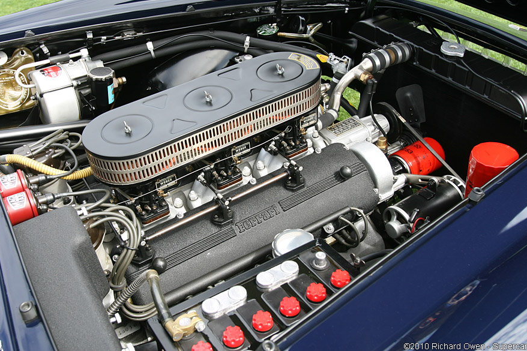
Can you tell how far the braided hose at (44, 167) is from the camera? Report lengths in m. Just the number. 1.47
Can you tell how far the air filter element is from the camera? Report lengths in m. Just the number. 1.43
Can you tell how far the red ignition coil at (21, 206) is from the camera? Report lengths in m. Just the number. 1.29
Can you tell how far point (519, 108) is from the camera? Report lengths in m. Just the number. 1.53
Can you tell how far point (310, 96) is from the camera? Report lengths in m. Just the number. 1.54
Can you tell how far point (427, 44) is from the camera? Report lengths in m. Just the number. 1.75
